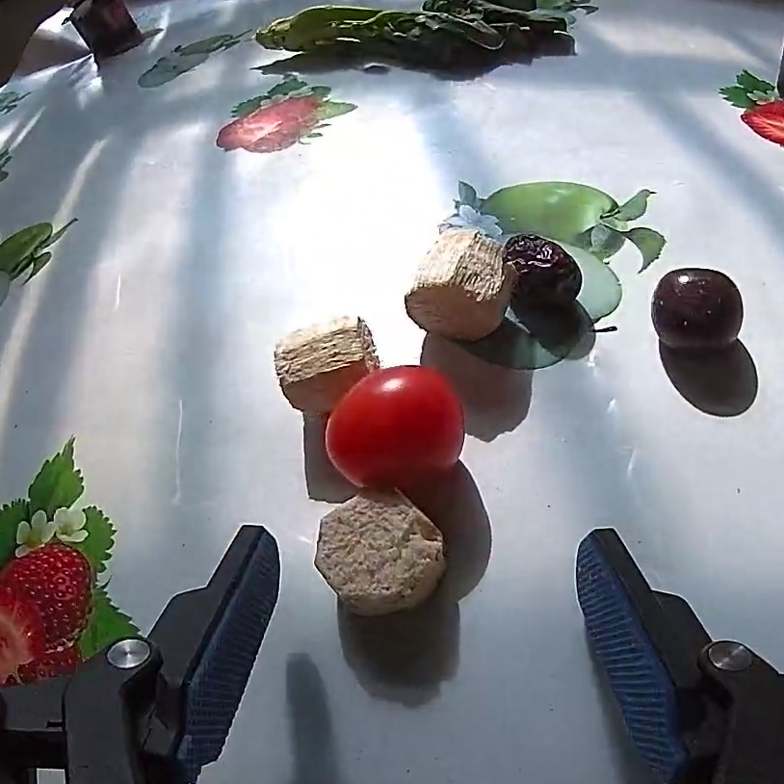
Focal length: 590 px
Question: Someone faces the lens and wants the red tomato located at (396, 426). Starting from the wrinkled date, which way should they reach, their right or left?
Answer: right

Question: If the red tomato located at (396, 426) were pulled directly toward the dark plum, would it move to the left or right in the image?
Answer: right

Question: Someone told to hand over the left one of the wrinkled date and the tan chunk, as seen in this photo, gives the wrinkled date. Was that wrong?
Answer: yes

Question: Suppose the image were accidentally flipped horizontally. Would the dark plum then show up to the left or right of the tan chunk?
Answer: left

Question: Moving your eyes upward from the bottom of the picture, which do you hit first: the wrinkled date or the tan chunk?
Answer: the tan chunk

